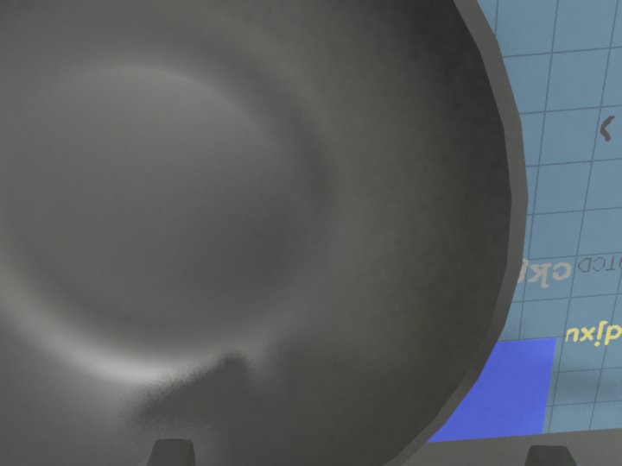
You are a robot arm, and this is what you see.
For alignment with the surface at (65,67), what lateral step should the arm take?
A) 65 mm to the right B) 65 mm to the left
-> B
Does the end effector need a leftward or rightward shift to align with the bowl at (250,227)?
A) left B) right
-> A
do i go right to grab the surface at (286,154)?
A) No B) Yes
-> A
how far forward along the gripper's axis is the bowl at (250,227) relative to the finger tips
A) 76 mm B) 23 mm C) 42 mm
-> C
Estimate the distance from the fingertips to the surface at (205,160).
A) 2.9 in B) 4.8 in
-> A
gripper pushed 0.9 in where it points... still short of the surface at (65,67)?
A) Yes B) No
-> A
